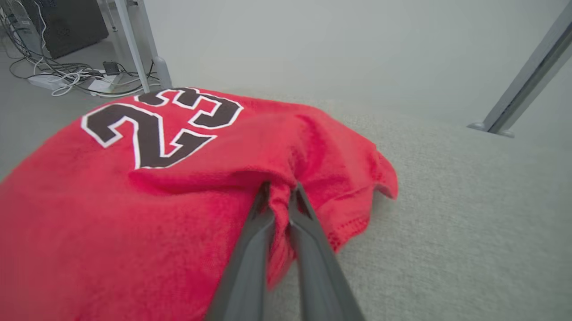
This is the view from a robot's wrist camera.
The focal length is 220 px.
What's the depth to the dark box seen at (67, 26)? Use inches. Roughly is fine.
53 in

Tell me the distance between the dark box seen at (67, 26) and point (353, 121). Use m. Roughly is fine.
2.06 m

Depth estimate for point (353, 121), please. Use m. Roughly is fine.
0.26 m

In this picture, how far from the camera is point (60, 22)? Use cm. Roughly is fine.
129 cm

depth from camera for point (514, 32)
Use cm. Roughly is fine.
43 cm

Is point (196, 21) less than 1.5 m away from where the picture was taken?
yes

